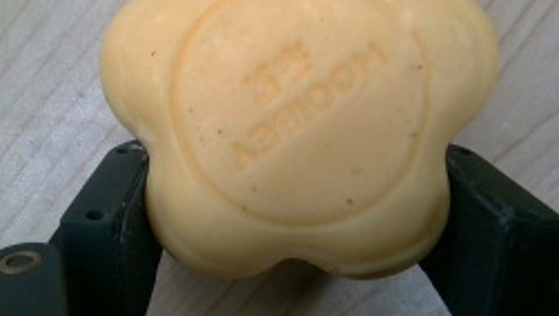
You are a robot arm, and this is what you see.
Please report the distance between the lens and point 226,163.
Its depth is about 0.063 metres.

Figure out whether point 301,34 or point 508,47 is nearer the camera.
Pretty sure it's point 301,34.

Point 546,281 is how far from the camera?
That's 0.070 metres.

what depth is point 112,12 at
I'd estimate 0.103 metres.

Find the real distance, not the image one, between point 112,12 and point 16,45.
Roughly 0.023 metres in a straight line.

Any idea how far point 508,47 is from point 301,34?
About 0.063 metres apart.

